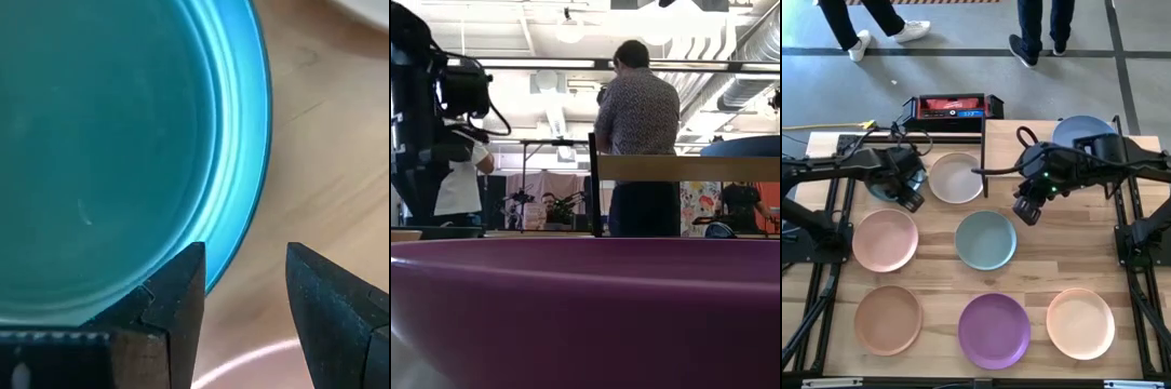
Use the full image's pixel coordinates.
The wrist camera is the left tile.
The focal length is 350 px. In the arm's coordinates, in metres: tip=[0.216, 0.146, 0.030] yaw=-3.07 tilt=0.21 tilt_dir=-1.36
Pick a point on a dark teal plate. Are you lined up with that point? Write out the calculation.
Dark teal plate: pixel (32, 141)
Where the gripper would land: (246, 233)
Error right in the image ≈ -0.089 m
Error up in the image ≈ 0.037 m
Image right, in the arm's axes = (cos(yaw), sin(yaw)) = (cos(-3.07), sin(-3.07)) = (-0.997, -0.072)
Image up, in the arm's axes = (-sin(yaw), cos(yaw)) = (0.072, -0.997)
Move = error right * image right + error up * image up = -0.089 * (-0.997, -0.072) + 0.037 * (0.072, -0.997) = (0.091, -0.030) m
Goal = tip + move = (0.216, 0.146) + (0.091, -0.030) = (0.307, 0.116) m
Distance to move = sqrt(0.091^2 + (-0.030)^2) = 0.096 m
Lined up (within 0.02 m)? 0.096 >= 0.02, so no
